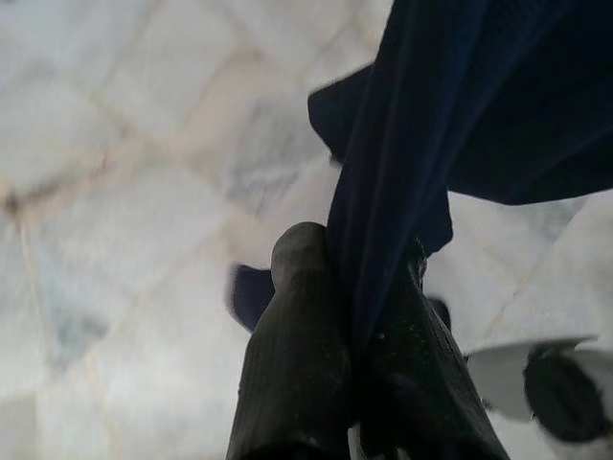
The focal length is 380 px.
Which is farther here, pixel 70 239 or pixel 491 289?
pixel 491 289

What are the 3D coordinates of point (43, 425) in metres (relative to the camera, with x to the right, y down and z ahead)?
(-0.425, 0.312, 0.619)

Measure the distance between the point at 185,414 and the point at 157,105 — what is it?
1.715 feet

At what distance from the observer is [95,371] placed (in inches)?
24.71

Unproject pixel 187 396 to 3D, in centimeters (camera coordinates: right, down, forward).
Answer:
(-19.8, 27.5, 64.3)

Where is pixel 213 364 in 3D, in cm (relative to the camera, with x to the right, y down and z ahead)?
(-15.6, 22.4, 65.0)

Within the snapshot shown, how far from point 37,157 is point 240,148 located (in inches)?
12.99

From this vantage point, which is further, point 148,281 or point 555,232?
point 555,232

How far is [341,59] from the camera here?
0.69 metres

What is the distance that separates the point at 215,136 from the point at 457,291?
0.52 m

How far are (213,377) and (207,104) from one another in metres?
0.46

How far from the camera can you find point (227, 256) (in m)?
0.66

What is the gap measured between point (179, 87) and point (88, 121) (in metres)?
0.16

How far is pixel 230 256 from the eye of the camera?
2.159ft

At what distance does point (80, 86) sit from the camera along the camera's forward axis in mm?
631

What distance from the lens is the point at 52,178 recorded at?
0.62 meters

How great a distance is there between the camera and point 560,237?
0.74m

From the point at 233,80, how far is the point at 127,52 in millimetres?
181

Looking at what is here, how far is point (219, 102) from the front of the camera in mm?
658

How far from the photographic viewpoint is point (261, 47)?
26.29 inches

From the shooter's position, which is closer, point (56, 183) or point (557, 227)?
point (56, 183)
